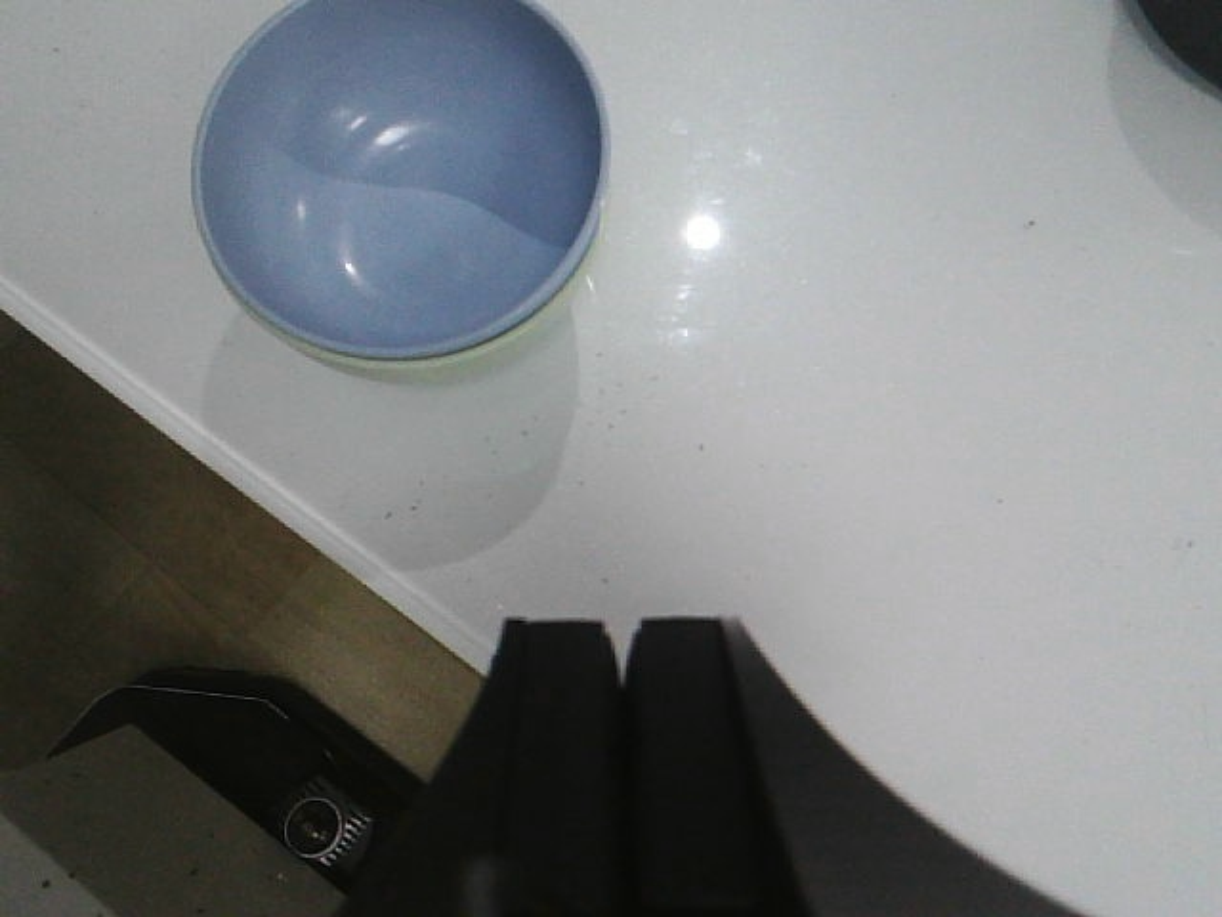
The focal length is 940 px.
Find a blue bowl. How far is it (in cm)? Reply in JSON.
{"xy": [396, 172], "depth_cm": 35.6}
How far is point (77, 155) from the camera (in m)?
0.380
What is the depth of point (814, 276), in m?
0.371
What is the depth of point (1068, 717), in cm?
31.7
